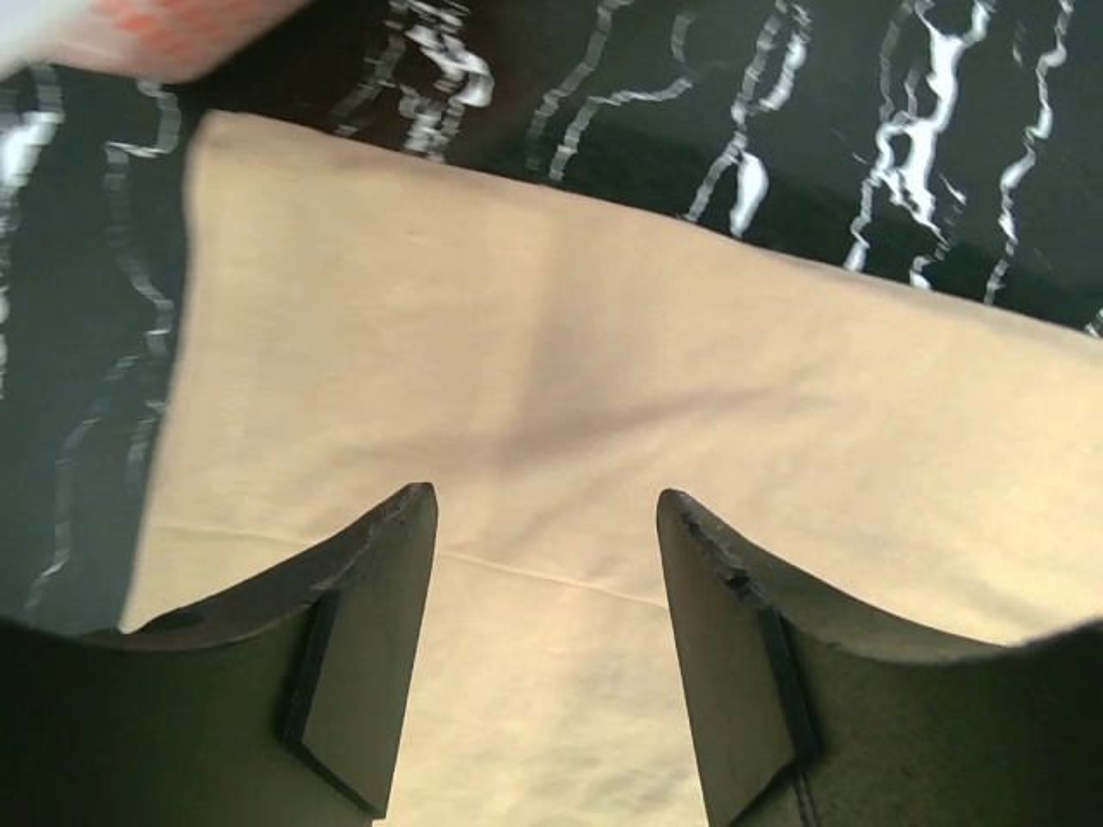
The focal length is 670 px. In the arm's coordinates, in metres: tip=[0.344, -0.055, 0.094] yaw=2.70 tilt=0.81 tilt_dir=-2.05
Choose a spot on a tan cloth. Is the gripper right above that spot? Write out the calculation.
Tan cloth: pixel (548, 354)
Where the gripper would land: (537, 461)
Error right in the picture ≈ 0.004 m
Error up in the picture ≈ 0.037 m
Picture right, in the arm's axes = (cos(yaw), sin(yaw)) = (cos(2.70), sin(2.70)) = (-0.904, 0.427)
Picture up, in the arm's axes = (-sin(yaw), cos(yaw)) = (-0.427, -0.904)
Move = error right × picture right + error up × picture up = 0.004 × (-0.904, 0.427) + 0.037 × (-0.427, -0.904) = (-0.019, -0.032) m
Target = tip + move = (0.344, -0.055) + (-0.019, -0.032) = (0.325, -0.087) m
Distance to move = √((-0.019)² + (-0.032)²) = 0.037 m
Lined up (within 0.02 m)? 0.037 ≥ 0.02, so no
